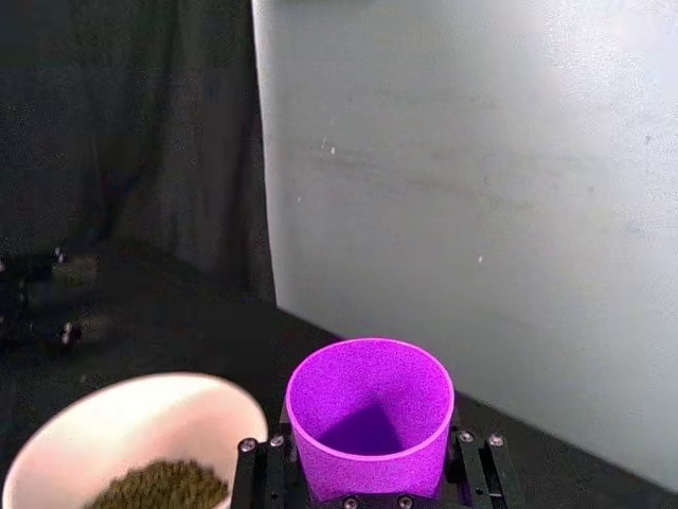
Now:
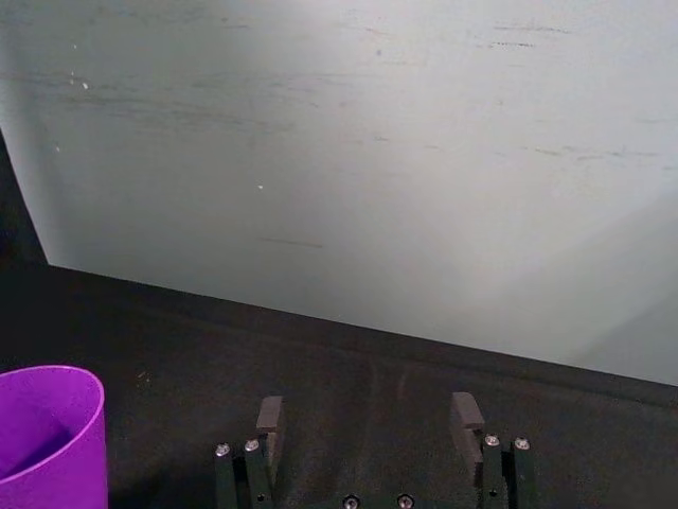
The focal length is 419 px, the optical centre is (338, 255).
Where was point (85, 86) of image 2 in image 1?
[332, 151]
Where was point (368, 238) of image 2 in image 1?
[598, 331]
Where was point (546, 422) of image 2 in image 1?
out of view
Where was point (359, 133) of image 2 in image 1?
[608, 220]
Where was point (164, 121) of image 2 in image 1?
[396, 186]
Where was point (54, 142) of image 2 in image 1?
[298, 194]
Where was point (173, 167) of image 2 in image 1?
[396, 228]
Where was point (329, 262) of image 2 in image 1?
[545, 347]
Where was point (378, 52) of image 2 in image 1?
[649, 138]
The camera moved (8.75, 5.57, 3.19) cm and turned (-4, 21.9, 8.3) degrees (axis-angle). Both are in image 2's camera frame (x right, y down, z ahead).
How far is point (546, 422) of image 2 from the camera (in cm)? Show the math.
Same point in image 1: out of view, so can't triangulate
Estimated depth ~ 28.9 cm
